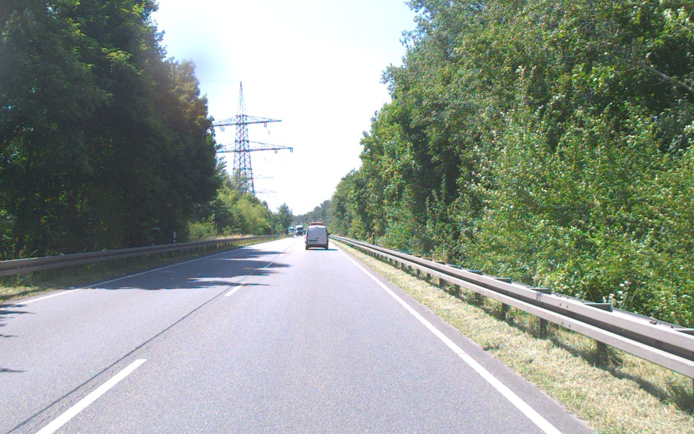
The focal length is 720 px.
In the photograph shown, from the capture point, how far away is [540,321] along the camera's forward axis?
32.9ft

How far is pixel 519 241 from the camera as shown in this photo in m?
17.0

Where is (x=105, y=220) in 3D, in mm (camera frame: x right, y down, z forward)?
(-11138, 149, 32968)

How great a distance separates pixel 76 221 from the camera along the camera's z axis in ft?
97.5

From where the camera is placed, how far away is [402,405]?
641cm

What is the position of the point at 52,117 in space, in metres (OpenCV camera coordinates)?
(-9.93, -3.19, 24.05)

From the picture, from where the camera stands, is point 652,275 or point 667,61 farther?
point 667,61

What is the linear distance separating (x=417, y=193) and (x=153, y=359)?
3432cm

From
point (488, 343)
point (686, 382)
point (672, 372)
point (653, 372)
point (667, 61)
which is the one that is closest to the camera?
point (686, 382)

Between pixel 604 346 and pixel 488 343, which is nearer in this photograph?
pixel 604 346

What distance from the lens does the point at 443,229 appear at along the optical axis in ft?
113

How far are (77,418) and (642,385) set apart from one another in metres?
4.86

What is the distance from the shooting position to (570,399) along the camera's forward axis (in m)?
6.53

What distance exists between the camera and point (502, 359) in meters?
8.57

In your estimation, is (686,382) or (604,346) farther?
(604,346)

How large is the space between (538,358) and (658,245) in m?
4.75

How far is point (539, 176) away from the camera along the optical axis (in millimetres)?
16235

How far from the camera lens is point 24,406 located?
6155mm

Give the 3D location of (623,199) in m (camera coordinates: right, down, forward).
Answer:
(5.56, -0.33, 14.67)

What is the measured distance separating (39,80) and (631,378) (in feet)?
67.2

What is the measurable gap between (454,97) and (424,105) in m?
1.14

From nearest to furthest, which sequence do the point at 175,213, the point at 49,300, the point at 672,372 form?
the point at 672,372, the point at 49,300, the point at 175,213

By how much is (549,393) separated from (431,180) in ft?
99.3
